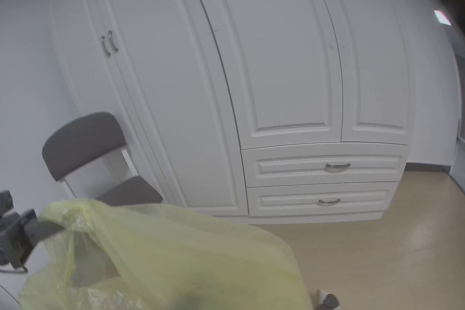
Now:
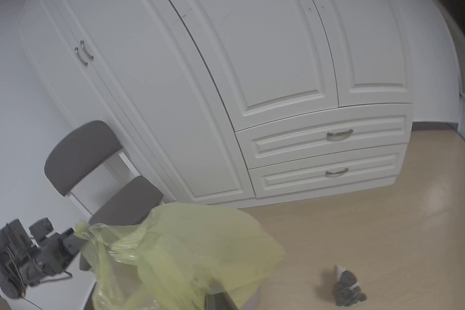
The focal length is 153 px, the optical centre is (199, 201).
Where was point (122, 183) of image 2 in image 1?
[118, 181]
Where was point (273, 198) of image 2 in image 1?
[265, 219]
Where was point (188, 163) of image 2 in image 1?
[189, 173]
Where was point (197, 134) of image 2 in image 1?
[204, 145]
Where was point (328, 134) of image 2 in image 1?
[327, 165]
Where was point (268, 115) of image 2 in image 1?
[275, 140]
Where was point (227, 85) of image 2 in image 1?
[242, 104]
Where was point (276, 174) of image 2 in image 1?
[272, 196]
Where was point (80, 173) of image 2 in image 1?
[79, 161]
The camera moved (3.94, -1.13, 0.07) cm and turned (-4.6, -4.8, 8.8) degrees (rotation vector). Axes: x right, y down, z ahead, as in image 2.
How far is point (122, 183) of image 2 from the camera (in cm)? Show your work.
Same point in image 1: (118, 181)
Lens distortion: too large to triangulate
Depth by eye ≈ 94.2 cm
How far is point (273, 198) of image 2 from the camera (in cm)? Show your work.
Same point in image 1: (265, 219)
Lens distortion: small
Corrected for the turn = (265, 219) rotated by (4.6, 4.8, -8.8) degrees = (282, 195)
Disparity in x = 282 - 273 = 9 px, too small to triangulate
Depth by eye ≈ 74.8 cm
